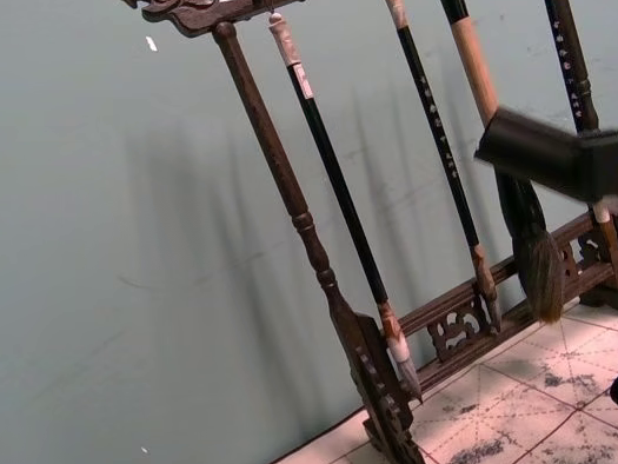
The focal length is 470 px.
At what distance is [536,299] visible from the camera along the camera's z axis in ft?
1.053

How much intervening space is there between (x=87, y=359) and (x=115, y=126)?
0.174 m

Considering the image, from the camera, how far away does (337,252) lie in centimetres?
40.5

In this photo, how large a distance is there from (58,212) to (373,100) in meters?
0.271

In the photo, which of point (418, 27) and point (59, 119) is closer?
point (59, 119)

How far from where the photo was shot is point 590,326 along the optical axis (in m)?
0.379

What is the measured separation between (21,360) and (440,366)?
0.294 m

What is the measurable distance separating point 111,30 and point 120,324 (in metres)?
0.218

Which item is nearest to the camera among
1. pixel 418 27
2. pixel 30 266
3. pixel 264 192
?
pixel 30 266

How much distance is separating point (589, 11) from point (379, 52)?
268mm

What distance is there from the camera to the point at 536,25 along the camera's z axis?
0.479m

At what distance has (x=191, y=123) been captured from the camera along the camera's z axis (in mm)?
360

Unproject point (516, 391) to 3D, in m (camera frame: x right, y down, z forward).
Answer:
(0.160, 0.123, 0.356)

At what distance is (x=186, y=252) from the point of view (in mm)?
362

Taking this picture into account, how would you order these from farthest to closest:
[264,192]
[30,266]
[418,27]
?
[418,27]
[264,192]
[30,266]

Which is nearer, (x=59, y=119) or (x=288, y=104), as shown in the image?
(x=59, y=119)

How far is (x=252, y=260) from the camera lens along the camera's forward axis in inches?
14.91

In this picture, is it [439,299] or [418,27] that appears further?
[418,27]

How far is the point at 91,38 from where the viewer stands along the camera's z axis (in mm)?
336

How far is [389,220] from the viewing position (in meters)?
0.423

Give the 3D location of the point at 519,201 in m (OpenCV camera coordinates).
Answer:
(0.145, -0.021, 0.320)

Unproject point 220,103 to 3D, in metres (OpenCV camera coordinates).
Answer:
(-0.070, -0.101, 0.367)

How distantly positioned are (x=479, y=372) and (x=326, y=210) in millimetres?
188
